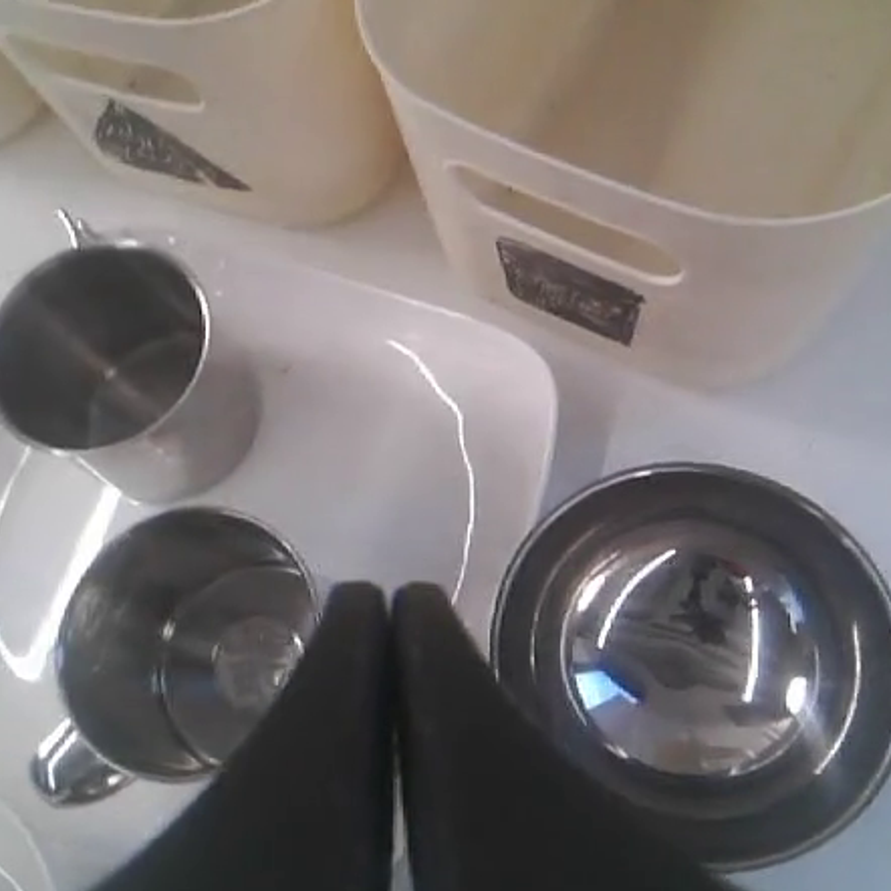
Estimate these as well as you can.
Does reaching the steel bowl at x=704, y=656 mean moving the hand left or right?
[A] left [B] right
B
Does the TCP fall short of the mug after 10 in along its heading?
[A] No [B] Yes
A
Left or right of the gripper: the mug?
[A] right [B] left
B
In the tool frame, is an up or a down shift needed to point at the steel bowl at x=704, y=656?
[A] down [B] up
A
